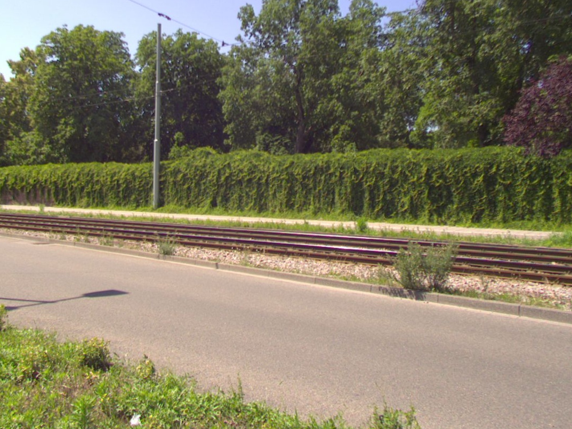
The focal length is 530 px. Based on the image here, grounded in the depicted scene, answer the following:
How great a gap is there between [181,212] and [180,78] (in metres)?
16.6

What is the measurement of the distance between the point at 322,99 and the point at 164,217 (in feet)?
44.1

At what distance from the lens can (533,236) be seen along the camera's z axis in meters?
15.8

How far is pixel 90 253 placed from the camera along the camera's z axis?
40.2 feet

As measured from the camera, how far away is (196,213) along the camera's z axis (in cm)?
2725

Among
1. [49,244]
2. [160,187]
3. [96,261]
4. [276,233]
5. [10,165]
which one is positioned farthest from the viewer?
[10,165]

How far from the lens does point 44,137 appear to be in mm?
39838

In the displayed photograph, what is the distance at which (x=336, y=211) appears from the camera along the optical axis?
23.7 meters

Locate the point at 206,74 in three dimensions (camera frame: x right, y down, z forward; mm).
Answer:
(-6275, -10573, 40468)

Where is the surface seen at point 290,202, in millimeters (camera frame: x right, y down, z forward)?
(153, -538, 24895)

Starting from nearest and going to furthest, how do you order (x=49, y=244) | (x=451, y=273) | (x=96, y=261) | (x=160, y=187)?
(x=451, y=273), (x=96, y=261), (x=49, y=244), (x=160, y=187)

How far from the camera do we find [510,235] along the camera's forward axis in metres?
15.9

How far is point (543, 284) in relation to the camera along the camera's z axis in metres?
9.38

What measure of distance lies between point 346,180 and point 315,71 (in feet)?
36.3

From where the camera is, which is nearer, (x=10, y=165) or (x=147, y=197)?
(x=147, y=197)

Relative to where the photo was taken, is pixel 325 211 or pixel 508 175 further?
pixel 325 211

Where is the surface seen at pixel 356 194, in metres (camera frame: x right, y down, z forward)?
(2.92, -0.85, 23.23)

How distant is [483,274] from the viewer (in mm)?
10278

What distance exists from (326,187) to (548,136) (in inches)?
337

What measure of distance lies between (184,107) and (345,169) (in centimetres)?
2244

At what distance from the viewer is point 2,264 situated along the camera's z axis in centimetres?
1019

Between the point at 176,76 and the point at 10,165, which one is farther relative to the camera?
the point at 10,165

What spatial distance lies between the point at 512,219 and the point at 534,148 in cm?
253
